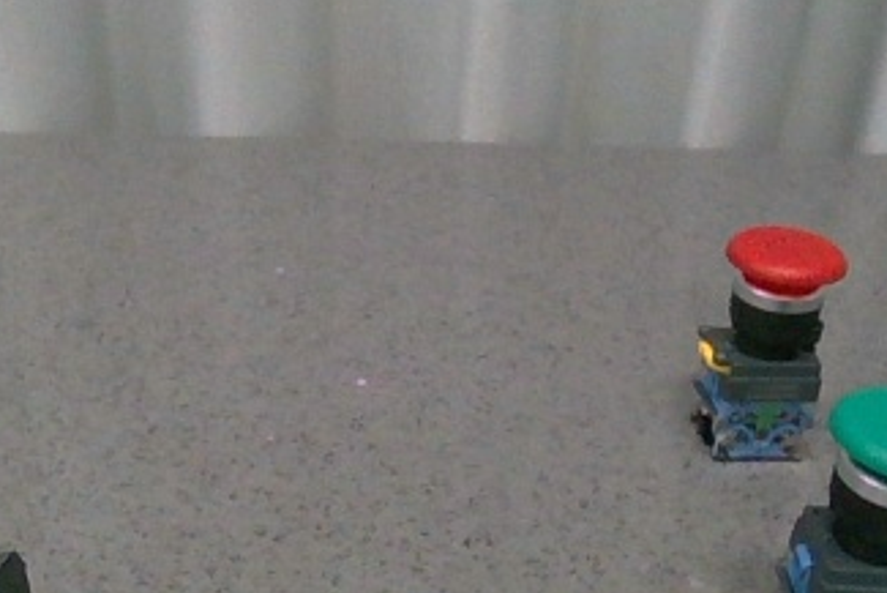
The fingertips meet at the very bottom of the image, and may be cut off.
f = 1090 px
What direction, left or right, puts the gripper in line with the red button near [784, 263]?

Right

Let me know the depth of the red button near [784, 263].

Roughly 34.1cm

